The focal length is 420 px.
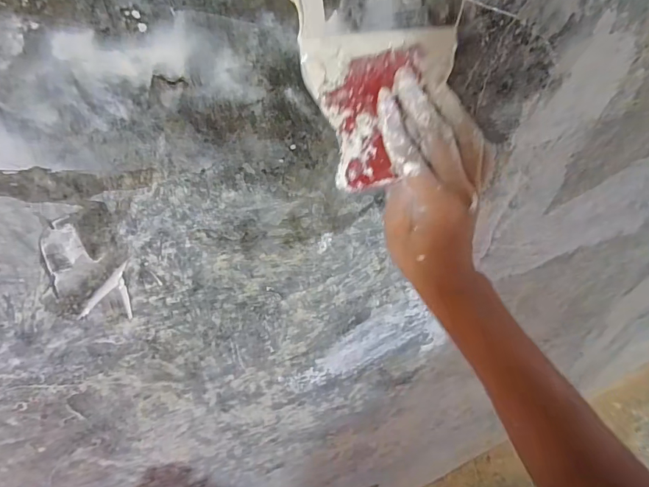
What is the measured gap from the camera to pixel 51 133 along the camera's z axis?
23.2 centimetres

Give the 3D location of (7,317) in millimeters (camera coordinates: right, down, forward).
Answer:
(-232, 54, 306)

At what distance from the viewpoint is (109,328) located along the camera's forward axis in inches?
14.13

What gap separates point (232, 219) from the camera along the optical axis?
335mm

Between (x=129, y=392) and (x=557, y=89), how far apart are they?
51.7 centimetres

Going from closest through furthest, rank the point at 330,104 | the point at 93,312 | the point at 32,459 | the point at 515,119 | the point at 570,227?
1. the point at 330,104
2. the point at 93,312
3. the point at 515,119
4. the point at 32,459
5. the point at 570,227

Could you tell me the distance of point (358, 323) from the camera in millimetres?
542

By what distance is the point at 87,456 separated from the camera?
47.8 centimetres

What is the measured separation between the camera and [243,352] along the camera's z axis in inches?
18.60

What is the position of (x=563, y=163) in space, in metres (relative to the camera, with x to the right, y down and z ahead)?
(0.281, -0.096, 0.488)

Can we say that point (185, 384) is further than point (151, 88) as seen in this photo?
Yes

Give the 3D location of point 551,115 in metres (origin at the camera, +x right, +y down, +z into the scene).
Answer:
(0.229, -0.130, 0.415)

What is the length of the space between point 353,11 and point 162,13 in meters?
0.12

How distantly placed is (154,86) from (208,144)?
5.2 cm

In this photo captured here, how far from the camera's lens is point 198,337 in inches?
16.57

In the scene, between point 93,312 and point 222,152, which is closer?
point 222,152

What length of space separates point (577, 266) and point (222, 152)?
676mm

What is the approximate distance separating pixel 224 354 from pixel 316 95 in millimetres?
307

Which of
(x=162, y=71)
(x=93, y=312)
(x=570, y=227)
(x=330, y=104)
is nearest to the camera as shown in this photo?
(x=162, y=71)

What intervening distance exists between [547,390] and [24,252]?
15.90 inches

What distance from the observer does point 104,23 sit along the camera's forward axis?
0.674 ft

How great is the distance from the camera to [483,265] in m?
0.57
